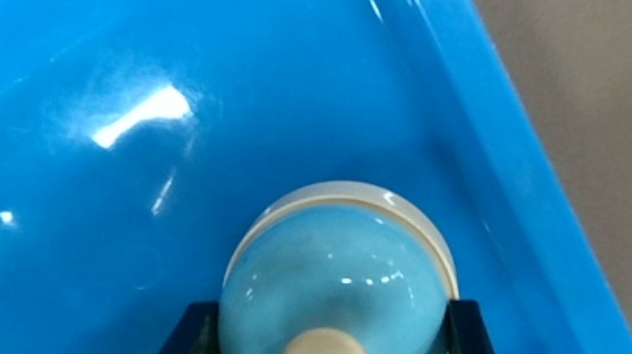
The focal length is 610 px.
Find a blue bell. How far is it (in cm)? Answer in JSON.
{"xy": [333, 317], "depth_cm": 13.0}
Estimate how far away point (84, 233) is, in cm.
20.8
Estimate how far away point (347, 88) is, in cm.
19.3
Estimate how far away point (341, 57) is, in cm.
19.2
